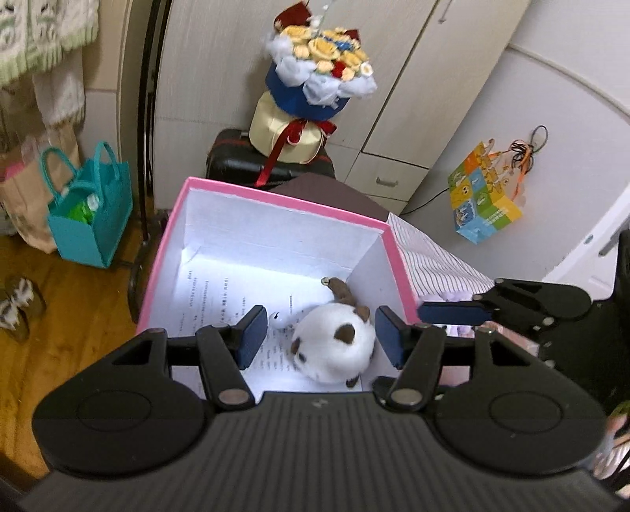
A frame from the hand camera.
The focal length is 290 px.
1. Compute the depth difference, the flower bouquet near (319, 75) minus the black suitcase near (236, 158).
Approximately -19.9 cm
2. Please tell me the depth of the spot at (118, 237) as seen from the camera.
Approximately 77.8 cm
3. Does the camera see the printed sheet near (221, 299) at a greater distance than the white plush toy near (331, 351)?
Yes
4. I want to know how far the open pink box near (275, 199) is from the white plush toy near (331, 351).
Approximately 14.1 cm
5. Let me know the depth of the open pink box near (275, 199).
Approximately 26.2 cm
